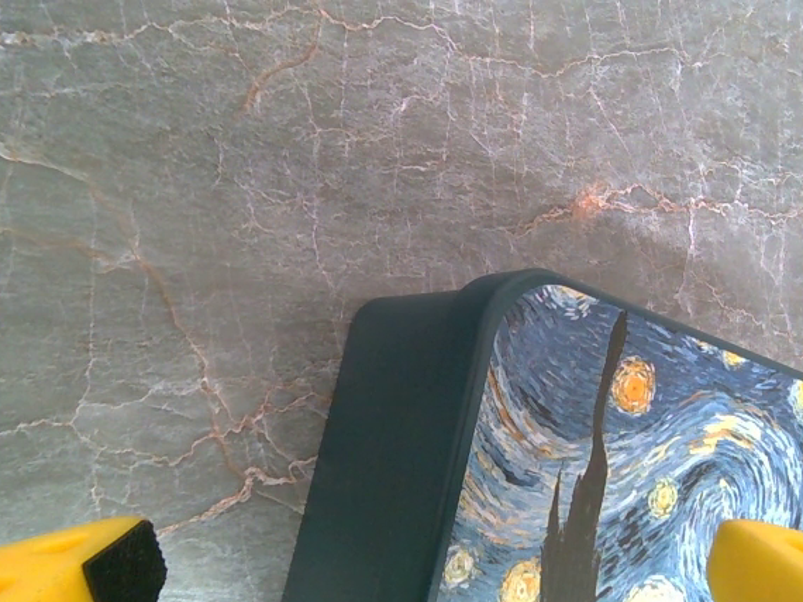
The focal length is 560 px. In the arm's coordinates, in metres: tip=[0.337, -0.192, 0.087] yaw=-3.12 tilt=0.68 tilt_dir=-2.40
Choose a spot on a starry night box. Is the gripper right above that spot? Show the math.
Starry night box: pixel (540, 450)
Spot straight below the gripper: (418, 535)
Gap right in the image ≈ 0.023 m
Gap up in the image ≈ 0.014 m
Image right, in the arm's axes = (cos(yaw), sin(yaw)) = (cos(-3.12), sin(-3.12)) = (-1.000, -0.022)
Image up, in the arm's axes = (-sin(yaw), cos(yaw)) = (0.022, -1.000)
Move = gap right * image right + gap up * image up = 0.023 * (-1.000, -0.022) + 0.014 * (0.022, -1.000) = (-0.023, -0.015) m
New position = tip + move = (0.337, -0.192) + (-0.023, -0.015) = (0.314, -0.207) m
Distance to move = sqrt((-0.023)^2 + (-0.015)^2) = 0.027 m
Lined up (within 0.02 m)? 0.027 >= 0.02, so no
